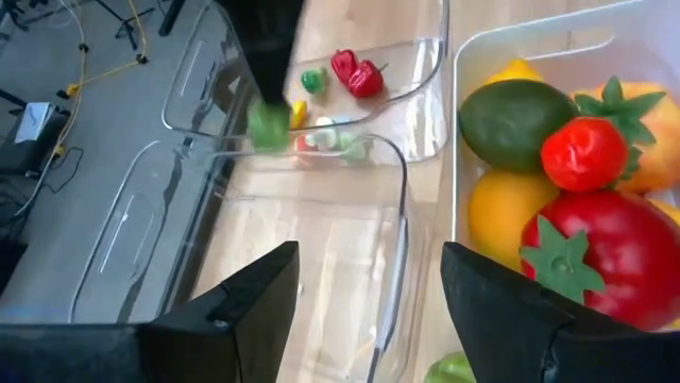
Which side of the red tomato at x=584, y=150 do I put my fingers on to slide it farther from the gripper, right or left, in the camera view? left
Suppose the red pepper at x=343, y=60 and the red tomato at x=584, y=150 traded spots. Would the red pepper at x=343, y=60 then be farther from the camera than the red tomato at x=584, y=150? no
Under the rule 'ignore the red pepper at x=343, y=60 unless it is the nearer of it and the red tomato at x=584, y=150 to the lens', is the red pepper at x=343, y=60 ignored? yes
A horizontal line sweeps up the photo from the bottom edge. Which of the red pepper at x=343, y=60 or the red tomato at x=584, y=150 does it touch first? the red tomato
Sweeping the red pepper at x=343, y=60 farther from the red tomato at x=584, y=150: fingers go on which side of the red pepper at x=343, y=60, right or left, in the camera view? right
